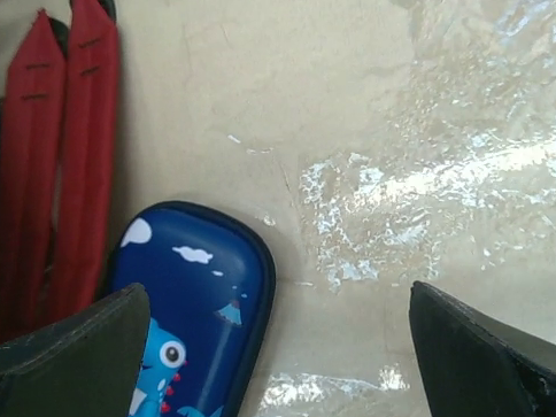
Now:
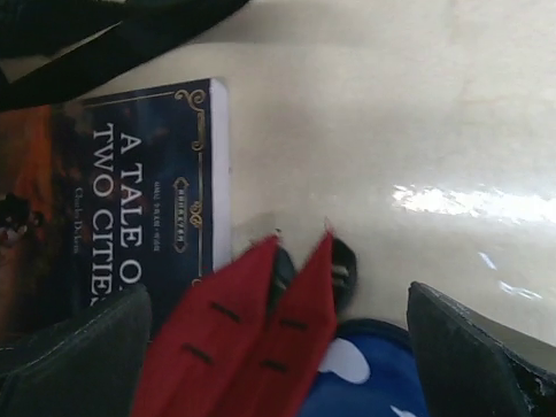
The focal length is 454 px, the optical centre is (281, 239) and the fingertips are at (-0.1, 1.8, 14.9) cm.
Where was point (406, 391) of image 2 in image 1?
[178, 236]
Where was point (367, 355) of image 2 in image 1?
[150, 223]
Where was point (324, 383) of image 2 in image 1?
[126, 250]
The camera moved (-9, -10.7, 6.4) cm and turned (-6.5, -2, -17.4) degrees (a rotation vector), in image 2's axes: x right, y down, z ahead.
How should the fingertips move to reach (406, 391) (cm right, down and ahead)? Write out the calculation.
In image 1: (178, 236)
Lens distortion: small
Corrected for the turn = (178, 236) rotated by (6.5, 2, 17.4) degrees = (207, 157)
Parallax in y = 157 - 391 = -234 px
Pixels from centre = 157 - 239 = -82 px
Depth = (focal length * move down - pixels from centre * move ahead) / parallax = (454 * (-10.7) - (-82) * 6.4) / (-234) = (-4857.8 - (-524.8)) / (-234) = -4333 / (-234) = 18.5 cm
Right of the camera = (x - centre x) * depth / focal length = (406 - 281) * 18.5 / 454 = 5.1 cm
Down from the camera = (y - centre y) * depth / focal length = (391 - 239) * 18.5 / 454 = 6.2 cm
From the fingertips = (right, down, depth) - fingertips = (5.1, 6.2, 18.5) - (-0.1, 1.8, 14.9) = (5.2, 4.4, 3.6) cm
Between the fingers? no
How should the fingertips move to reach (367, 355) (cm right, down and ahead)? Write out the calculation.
In image 1: (150, 223)
Lens distortion: small
Corrected for the turn = (150, 223) rotated by (6.5, 2, 17.4) degrees = (184, 136)
Parallax in y = 136 - 355 = -219 px
Pixels from centre = 136 - 239 = -103 px
Depth = (focal length * move down - pixels from centre * move ahead) / parallax = (454 * (-10.7) - (-103) * 6.4) / (-219) = (-4857.8 - (-659.2)) / (-219) = -4198.6 / (-219) = 19.2 cm
Right of the camera = (x - centre x) * depth / focal length = (367 - 281) * 19.2 / 454 = 3.6 cm
Down from the camera = (y - centre y) * depth / focal length = (355 - 239) * 19.2 / 454 = 4.9 cm
From the fingertips = (right, down, depth) - fingertips = (3.6, 4.9, 19.2) - (-0.1, 1.8, 14.9) = (3.7, 3.1, 4.3) cm
Between the fingers? no
